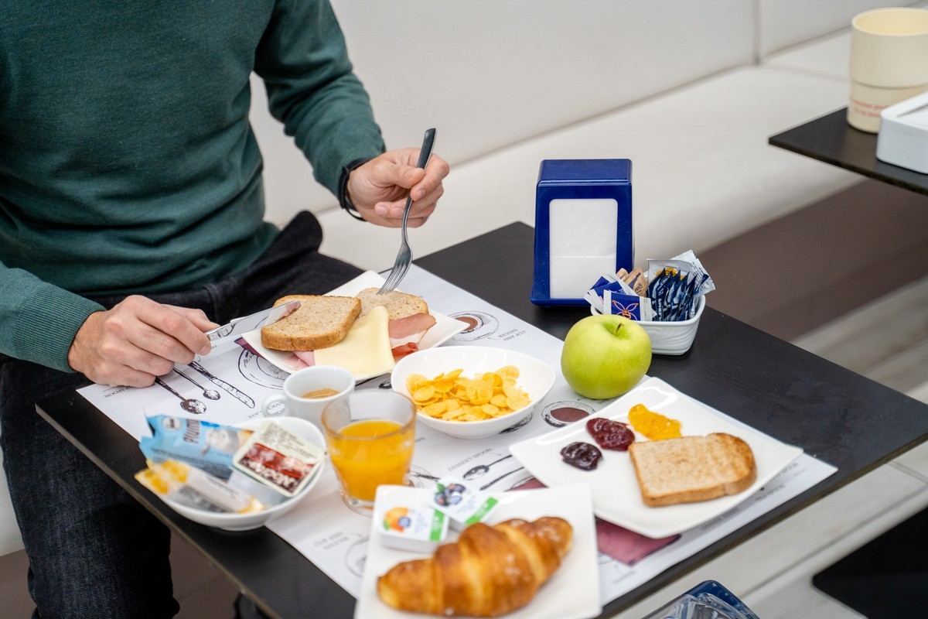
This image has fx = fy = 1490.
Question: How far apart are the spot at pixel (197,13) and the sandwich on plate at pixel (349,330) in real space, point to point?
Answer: Straight line: 0.4 m.

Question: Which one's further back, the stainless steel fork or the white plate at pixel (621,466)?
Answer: It would be the stainless steel fork.

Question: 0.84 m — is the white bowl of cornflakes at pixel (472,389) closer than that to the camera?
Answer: no

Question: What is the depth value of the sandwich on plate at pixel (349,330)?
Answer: 1.4 m.

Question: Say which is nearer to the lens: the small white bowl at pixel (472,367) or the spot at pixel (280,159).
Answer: The small white bowl at pixel (472,367) is closest.

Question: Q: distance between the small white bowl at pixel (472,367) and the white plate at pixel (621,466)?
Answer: Somewhere around 0.2 m.

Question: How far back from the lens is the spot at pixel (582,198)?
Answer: Maybe 1.4 m.

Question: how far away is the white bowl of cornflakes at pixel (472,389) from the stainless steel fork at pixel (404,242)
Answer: The distance is about 0.3 m.

